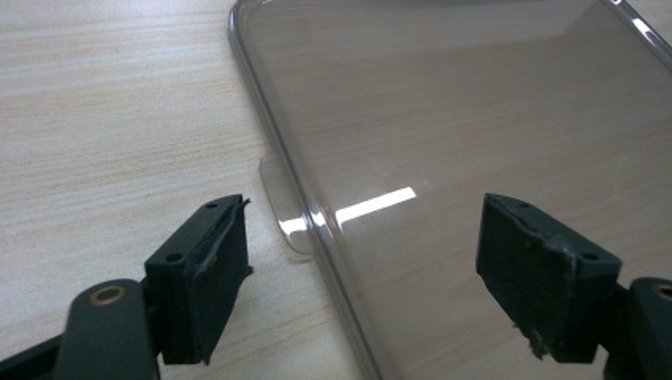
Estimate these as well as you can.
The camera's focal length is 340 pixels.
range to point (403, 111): 0.180 m
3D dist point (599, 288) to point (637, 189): 0.183 m
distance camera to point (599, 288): 0.064 m
